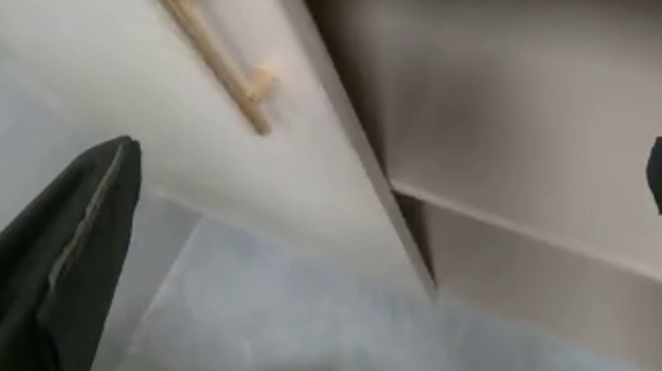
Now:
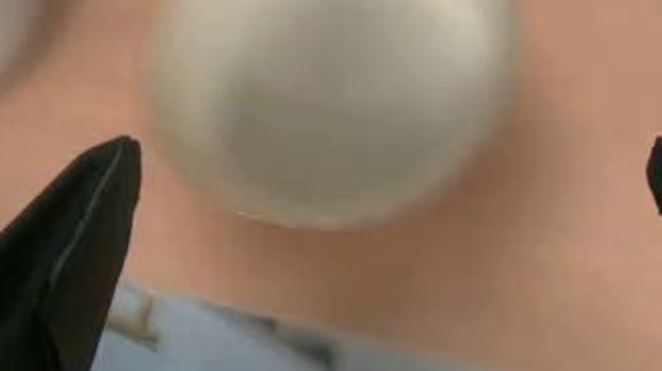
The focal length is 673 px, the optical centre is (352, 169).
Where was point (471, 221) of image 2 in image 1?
out of view
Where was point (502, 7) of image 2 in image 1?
out of view
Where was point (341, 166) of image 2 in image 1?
out of view
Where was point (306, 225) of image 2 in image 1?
out of view
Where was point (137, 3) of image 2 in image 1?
out of view
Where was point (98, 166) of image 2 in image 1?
on the gripper
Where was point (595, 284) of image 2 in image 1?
out of view
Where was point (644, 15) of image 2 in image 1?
out of view
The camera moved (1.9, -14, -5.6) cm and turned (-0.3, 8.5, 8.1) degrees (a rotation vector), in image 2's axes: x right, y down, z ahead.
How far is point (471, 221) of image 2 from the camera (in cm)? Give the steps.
Same point in image 1: out of view, so can't triangulate
Depth by eye ≈ 23.3 cm
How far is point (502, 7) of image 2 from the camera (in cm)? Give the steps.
Same point in image 1: out of view, so can't triangulate
Depth by eye ≈ 25.8 cm
